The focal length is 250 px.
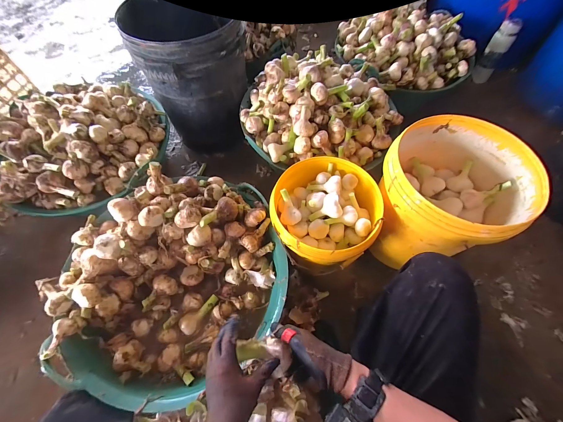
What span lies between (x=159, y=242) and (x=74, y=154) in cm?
35.3

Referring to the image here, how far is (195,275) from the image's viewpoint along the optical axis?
0.615 meters

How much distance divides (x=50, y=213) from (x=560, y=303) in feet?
4.818

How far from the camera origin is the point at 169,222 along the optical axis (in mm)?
580

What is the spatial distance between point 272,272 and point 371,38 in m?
0.970

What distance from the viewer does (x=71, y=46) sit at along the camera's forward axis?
53.90 inches

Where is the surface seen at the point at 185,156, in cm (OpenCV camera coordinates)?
(-39.3, -22.3, 101.8)

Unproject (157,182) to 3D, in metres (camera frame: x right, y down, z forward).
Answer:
(-0.320, -0.073, 0.639)

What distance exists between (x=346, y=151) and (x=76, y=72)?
147.3cm

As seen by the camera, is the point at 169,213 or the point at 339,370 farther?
the point at 169,213

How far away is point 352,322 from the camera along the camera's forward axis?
0.665 meters

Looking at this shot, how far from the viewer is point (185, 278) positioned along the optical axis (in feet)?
2.003

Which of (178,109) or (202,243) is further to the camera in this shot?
(178,109)

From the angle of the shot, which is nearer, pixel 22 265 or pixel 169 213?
pixel 169 213

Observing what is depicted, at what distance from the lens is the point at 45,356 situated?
18.81 inches

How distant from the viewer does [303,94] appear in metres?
0.745

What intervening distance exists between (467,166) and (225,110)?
0.755m

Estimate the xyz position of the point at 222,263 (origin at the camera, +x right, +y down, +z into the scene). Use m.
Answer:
(-0.156, 0.138, 0.658)

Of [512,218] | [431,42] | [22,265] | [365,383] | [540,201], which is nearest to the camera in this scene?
[365,383]

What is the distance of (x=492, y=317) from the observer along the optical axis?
0.714 meters

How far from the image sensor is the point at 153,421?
0.561m

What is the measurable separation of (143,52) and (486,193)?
3.124ft

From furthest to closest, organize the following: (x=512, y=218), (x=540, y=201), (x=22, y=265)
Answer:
(x=22, y=265), (x=512, y=218), (x=540, y=201)
